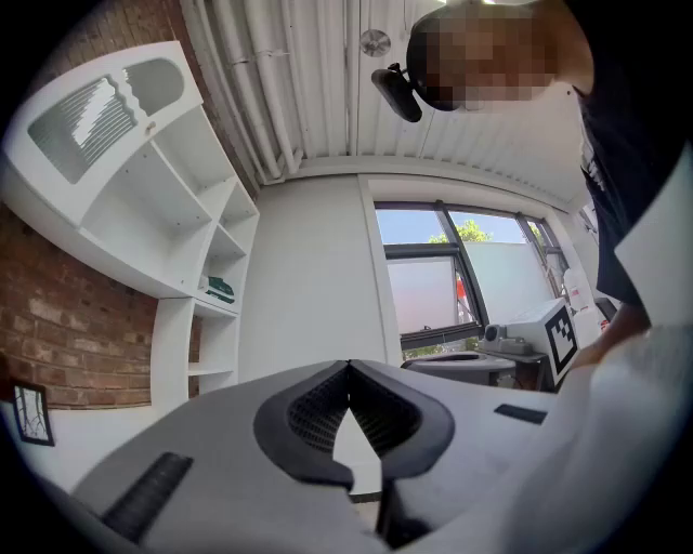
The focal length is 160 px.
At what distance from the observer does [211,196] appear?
63.3cm

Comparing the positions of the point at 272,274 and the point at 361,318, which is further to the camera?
the point at 272,274

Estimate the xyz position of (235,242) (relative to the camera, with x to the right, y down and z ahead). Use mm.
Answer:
(-570, -176, 730)

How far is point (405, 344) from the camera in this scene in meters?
1.183

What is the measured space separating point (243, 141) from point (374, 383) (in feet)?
6.396

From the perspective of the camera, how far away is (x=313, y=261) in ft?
3.996

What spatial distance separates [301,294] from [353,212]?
87.7 centimetres

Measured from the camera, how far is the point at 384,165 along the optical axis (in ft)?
5.215

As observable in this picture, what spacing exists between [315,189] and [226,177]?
1045mm

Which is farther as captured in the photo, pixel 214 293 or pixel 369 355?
pixel 369 355

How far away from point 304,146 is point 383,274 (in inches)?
64.72

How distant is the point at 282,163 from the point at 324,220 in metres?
0.823

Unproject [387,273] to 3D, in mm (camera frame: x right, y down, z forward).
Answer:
(288, -30, 1161)

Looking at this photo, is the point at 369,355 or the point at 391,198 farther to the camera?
the point at 391,198

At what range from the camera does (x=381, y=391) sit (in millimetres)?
72

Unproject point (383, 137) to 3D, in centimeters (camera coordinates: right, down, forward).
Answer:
(41.3, -158.4, 149.7)

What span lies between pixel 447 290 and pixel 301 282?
146.7 cm

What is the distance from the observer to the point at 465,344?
4.127 ft

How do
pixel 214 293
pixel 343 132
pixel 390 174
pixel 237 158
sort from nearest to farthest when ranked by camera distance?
pixel 214 293 → pixel 237 158 → pixel 343 132 → pixel 390 174

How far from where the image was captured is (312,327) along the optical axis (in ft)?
3.304

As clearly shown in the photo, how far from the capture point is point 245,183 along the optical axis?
1.336 meters

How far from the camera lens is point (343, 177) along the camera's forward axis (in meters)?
1.685

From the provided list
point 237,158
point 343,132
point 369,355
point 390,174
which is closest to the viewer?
point 369,355
